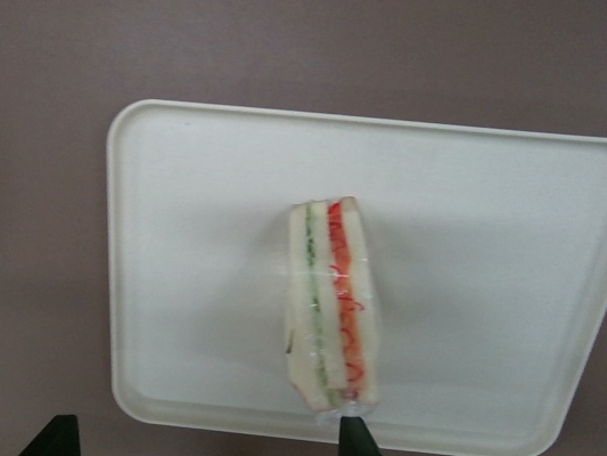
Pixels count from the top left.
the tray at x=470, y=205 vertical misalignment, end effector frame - 3 inches up.
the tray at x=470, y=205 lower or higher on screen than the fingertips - Higher.
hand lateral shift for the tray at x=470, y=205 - 7 inches right.
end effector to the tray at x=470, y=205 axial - 7 inches.
